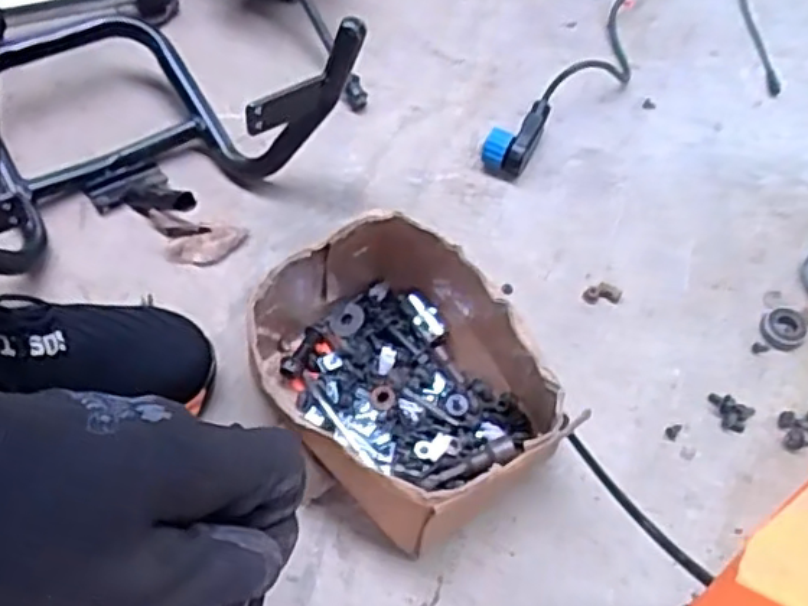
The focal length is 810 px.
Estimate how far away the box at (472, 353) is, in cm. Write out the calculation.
Endpoints: (302, 249), (501, 496)
Physical size: about 21.6 cm
Apparent size = sqrt((501 - 302)^2 + (496 - 249)^2) = 317 px
Distance = focal length * physical size / apparent size = 810 * 21.6 / 317 = 55.2 cm
